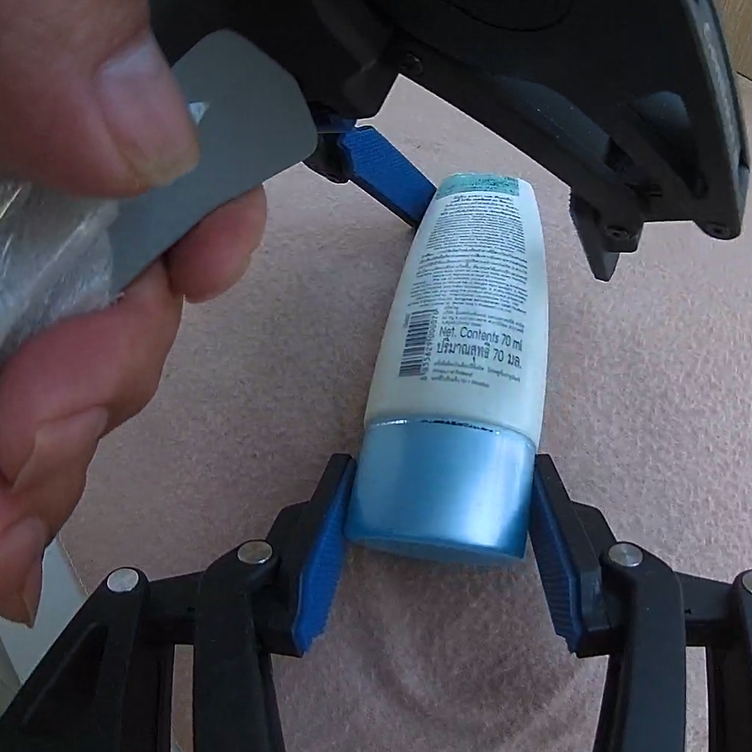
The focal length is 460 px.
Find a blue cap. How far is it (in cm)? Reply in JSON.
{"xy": [438, 488], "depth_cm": 9.4}
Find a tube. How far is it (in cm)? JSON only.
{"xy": [455, 408], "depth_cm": 10.3}
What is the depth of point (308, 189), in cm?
19.4
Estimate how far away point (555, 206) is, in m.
0.19
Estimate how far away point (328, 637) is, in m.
0.10
